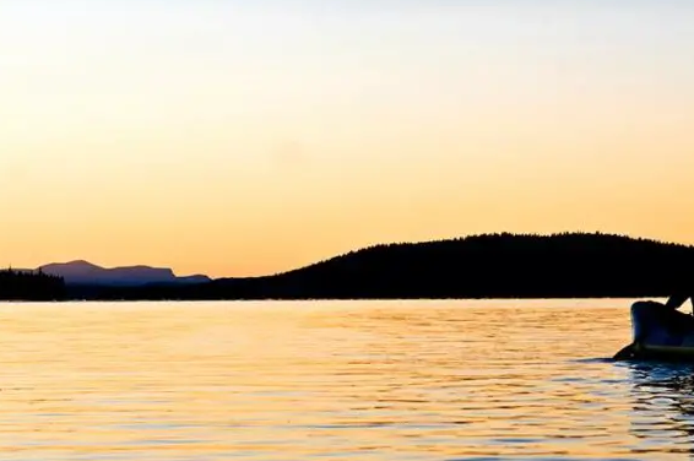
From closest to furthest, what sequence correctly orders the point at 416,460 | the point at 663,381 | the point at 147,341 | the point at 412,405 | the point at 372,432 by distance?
the point at 416,460 < the point at 372,432 < the point at 412,405 < the point at 663,381 < the point at 147,341

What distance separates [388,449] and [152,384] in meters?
15.6

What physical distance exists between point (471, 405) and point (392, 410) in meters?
1.79

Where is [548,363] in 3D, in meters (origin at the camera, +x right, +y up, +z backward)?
(5.27, -3.48, -45.31)

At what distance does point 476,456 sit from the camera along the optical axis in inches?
835

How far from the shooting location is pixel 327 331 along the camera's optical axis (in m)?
75.3

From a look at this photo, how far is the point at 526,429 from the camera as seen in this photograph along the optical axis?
24937mm

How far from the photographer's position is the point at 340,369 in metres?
42.8

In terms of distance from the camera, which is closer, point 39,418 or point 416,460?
point 416,460

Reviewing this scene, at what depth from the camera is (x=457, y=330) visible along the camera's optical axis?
77045 millimetres

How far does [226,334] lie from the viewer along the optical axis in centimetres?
7355

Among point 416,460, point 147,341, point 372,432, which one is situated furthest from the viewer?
point 147,341

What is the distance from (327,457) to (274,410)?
26.5 feet

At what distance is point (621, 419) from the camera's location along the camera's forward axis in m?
26.7

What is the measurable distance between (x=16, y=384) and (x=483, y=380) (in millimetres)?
10014

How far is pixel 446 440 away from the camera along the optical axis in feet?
76.7

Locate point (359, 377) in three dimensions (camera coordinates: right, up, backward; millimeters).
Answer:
(289, -3317, -39466)

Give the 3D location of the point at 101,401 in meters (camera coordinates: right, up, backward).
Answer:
(-4.45, -3.11, -31.91)

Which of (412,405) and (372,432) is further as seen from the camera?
(412,405)

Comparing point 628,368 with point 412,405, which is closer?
point 412,405

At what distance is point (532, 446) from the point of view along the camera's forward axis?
22.3m

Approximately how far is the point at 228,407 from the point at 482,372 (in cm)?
1268

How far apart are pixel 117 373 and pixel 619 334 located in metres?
33.5
